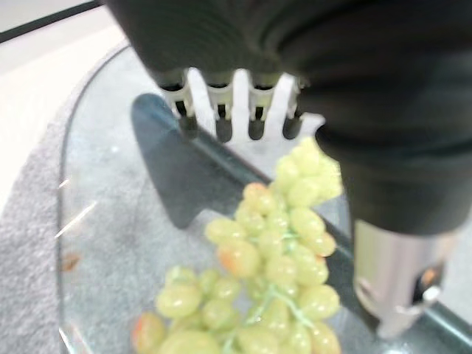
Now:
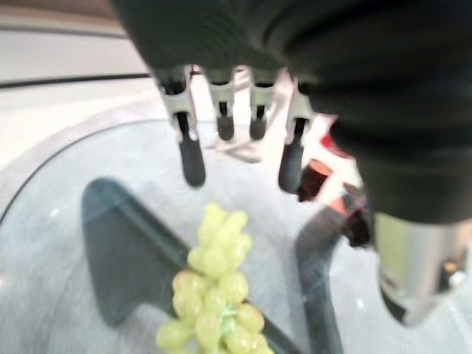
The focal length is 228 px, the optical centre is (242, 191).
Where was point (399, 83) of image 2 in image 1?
on the gripper
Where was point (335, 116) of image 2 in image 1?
on the gripper
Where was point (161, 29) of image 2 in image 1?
on the gripper
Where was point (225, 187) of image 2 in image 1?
hidden
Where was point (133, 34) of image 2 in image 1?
on the gripper
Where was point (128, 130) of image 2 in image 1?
hidden
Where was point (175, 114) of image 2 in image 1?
on the gripper
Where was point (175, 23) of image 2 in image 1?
on the gripper
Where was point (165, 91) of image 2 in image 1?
on the gripper
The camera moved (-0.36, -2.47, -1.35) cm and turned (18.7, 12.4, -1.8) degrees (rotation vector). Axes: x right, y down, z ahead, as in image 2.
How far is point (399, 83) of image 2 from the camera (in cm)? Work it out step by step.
In image 1: it moves with the camera, so can't triangulate
Depth ≈ 4.3 cm
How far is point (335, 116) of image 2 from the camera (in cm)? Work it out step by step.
In image 1: it moves with the camera, so can't triangulate
Depth ≈ 5.8 cm
